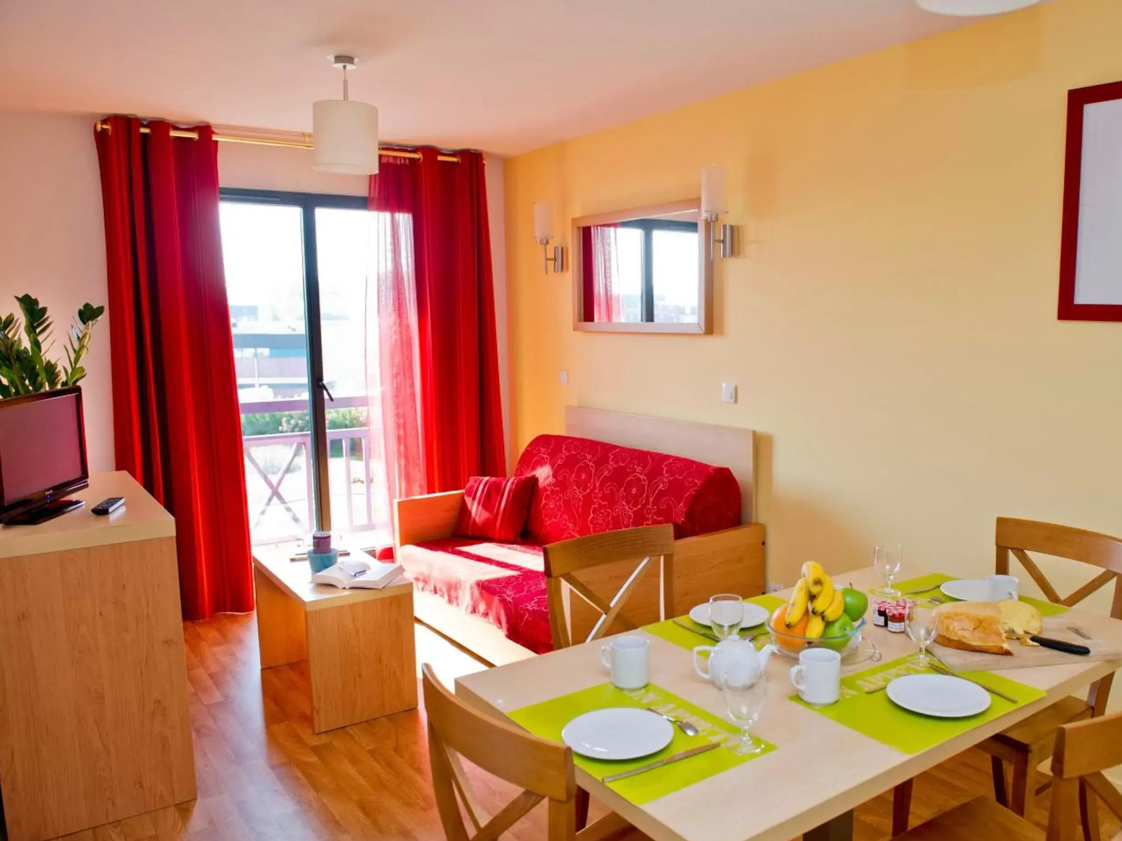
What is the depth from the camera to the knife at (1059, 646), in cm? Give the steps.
Opposite edges: (1029, 638), (1090, 652)
Physical size across the view ≈ 13.8 cm
Size in the image = √((1090 - 1029)² + (652 - 638)²) = 63 px
Focal length ≈ 920 px
Distance from the camera = focal length · physical size / size in the image = 920 · 13.8 / 63 = 201.5 cm
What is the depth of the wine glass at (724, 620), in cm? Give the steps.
Opposite edges: (725, 593), (725, 639)
Physical size across the view ≈ 10.6 cm
Size in the image = 639 - 593 = 46 px
Distance from the camera = focal length · physical size / size in the image = 920 · 10.6 / 46 = 212.0 cm
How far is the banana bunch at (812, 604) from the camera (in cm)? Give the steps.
Opposite edges: (820, 564), (787, 632)
Physical size across the view ≈ 16.3 cm
Size in the image = √((820 - 787)² + (632 - 564)²) = 76 px
Distance from the camera = focal length · physical size / size in the image = 920 · 16.3 / 76 = 197.3 cm
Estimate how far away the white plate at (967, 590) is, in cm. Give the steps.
Opposite edges: (940, 590), (989, 590)
Physical size across the view ≈ 12.9 cm
Size in the image = 989 - 940 = 49 px
Distance from the camera = focal length · physical size / size in the image = 920 · 12.9 / 49 = 242.2 cm
